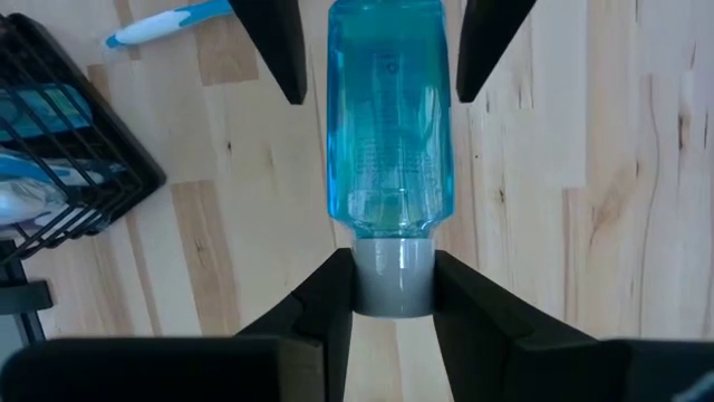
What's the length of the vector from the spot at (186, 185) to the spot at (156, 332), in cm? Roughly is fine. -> 14 cm
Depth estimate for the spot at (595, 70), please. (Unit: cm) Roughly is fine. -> 29 cm
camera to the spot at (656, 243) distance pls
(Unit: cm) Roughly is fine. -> 32 cm
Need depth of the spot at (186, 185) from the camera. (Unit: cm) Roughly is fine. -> 30 cm
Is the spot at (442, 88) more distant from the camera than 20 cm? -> Nope
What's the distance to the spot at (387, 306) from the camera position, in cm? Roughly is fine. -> 9 cm
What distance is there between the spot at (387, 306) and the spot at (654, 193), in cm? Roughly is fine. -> 34 cm
